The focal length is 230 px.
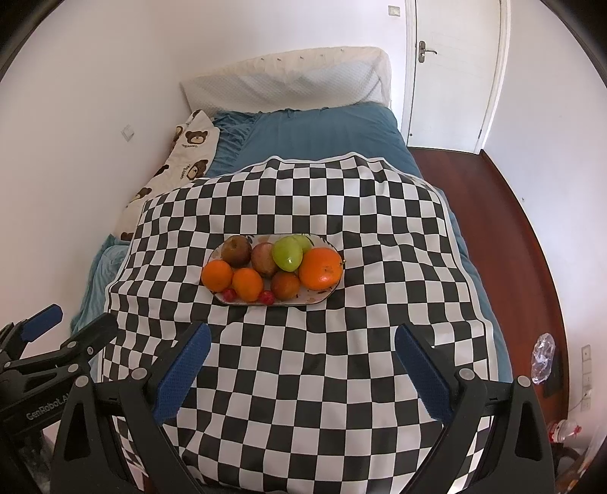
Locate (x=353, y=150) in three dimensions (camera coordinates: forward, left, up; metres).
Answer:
(1.086, -0.263, 0.542)

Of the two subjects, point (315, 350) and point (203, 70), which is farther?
point (203, 70)

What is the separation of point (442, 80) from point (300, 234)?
73.48 inches

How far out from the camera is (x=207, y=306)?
0.426 m

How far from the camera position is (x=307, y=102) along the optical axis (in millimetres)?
1440

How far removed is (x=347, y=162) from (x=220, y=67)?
1.536m

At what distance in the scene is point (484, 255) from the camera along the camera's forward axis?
1.143m

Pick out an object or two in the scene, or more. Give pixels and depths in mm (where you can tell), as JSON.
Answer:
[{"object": "green fruit", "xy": [287, 254], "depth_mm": 400}, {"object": "white door", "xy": [452, 72]}, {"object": "blue sheet", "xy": [323, 129], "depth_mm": 1245}, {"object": "black-and-white checkered cloth", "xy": [304, 380], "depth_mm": 337}, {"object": "bear-print quilt", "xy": [182, 160], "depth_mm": 1202}, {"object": "white padded headboard", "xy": [288, 78], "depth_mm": 1280}]

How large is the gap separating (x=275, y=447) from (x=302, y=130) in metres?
1.461

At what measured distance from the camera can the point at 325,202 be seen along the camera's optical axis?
50.5 centimetres

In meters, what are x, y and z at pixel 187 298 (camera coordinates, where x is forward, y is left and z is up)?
(0.428, 0.231, -0.084)

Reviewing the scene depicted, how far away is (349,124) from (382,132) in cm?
21.8

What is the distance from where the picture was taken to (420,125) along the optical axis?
158.9cm

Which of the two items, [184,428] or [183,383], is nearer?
[183,383]

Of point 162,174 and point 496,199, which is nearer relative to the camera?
point 162,174

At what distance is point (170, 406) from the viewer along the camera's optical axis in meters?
0.061

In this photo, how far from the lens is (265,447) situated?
25.9 cm

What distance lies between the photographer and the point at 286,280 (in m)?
0.414
